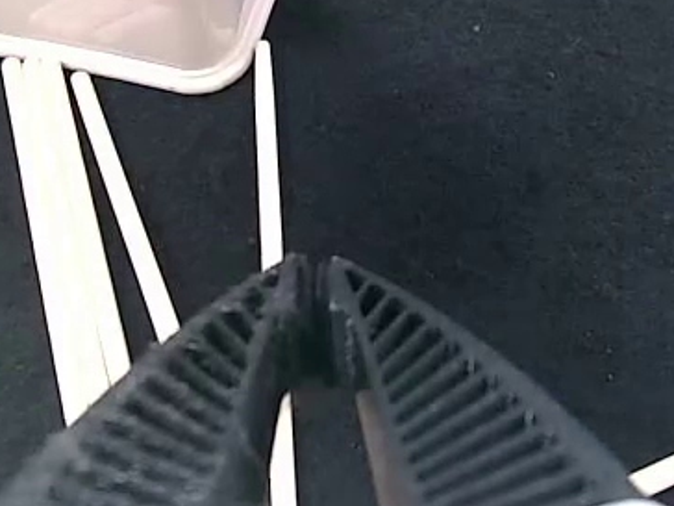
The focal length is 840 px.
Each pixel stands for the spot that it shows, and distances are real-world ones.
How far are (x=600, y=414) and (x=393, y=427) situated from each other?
110mm

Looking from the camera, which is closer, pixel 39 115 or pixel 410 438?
pixel 410 438

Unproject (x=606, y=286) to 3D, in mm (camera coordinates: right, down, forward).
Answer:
(67, 8, 207)

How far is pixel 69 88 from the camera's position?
239 mm

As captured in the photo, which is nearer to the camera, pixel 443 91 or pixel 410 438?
pixel 410 438

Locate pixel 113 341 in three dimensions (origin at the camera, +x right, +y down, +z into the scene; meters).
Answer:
(-0.053, 0.021, 0.206)

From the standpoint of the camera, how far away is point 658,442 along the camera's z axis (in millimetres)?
191

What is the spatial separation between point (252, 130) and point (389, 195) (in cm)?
4.3

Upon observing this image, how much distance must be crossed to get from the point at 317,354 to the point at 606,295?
3.90 inches

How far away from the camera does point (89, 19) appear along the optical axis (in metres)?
0.23

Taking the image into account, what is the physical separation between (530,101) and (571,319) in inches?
2.55

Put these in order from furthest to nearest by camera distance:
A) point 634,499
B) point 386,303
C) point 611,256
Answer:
point 611,256 → point 386,303 → point 634,499

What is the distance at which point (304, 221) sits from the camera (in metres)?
0.22

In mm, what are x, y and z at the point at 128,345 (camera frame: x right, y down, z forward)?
(-50, 22, 207)

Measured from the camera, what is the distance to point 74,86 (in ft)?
0.78

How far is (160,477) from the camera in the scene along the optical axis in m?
0.09

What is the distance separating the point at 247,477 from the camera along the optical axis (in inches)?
4.04

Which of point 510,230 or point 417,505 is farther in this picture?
point 510,230

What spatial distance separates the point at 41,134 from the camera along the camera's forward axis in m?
0.23

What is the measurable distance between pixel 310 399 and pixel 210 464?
105 mm

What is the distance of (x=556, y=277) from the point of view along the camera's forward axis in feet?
0.69

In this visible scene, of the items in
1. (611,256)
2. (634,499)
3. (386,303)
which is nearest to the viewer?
(634,499)
